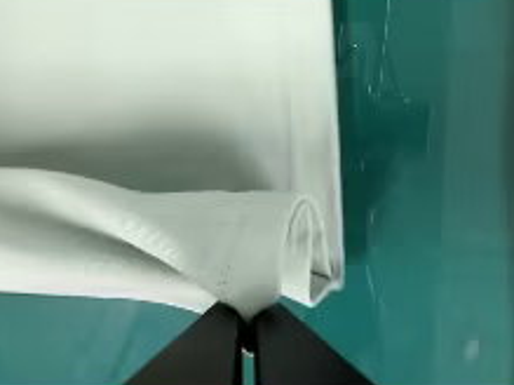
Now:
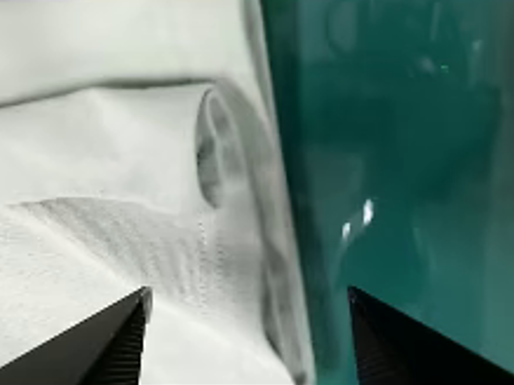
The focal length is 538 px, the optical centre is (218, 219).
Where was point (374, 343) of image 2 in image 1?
on the gripper
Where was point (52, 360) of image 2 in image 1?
on the gripper
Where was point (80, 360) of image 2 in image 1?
on the gripper
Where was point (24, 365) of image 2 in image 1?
on the gripper
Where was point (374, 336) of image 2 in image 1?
on the gripper
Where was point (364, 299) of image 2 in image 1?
on the gripper
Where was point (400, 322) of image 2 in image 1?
on the gripper
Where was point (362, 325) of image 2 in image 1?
on the gripper
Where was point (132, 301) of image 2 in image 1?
on the gripper
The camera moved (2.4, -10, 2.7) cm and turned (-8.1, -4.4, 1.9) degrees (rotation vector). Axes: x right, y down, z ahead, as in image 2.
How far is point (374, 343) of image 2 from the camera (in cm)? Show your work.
Same point in image 1: it moves with the camera, so can't triangulate
Estimated depth ≈ 13.9 cm
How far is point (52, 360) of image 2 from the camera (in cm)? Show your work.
Same point in image 1: it moves with the camera, so can't triangulate
Estimated depth ≈ 11.6 cm
